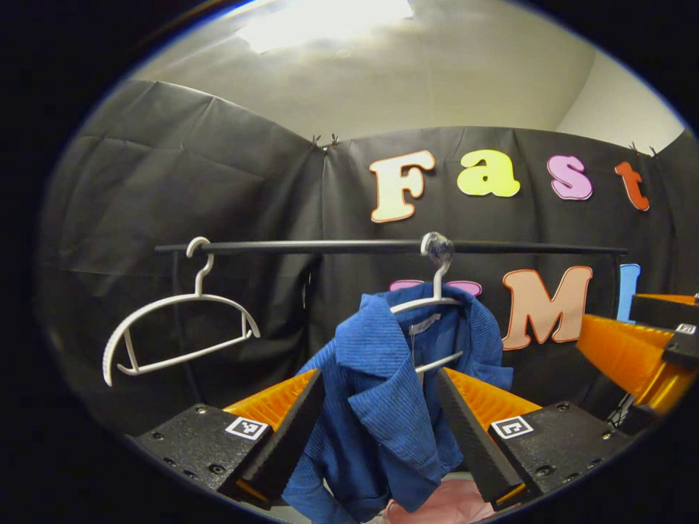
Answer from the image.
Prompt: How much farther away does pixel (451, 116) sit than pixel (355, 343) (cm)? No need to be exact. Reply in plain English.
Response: Pixel (451, 116) sits deeper in the scene than pixel (355, 343), by 75 centimetres.

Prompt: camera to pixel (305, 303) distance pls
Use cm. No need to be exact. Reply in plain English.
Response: Relative to the camera, pixel (305, 303) sits at a depth of 90 centimetres.

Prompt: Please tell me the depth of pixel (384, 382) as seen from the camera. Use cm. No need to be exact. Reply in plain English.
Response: From the viewpoint of this photo, pixel (384, 382) is 16 centimetres away.

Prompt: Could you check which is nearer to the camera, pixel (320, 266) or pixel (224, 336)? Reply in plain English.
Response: When pixel (320, 266) and pixel (224, 336) are compared by distance to the camera, the closer is pixel (224, 336).

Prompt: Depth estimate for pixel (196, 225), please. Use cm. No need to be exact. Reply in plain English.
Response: Relative to the camera, pixel (196, 225) sits at a depth of 54 centimetres.

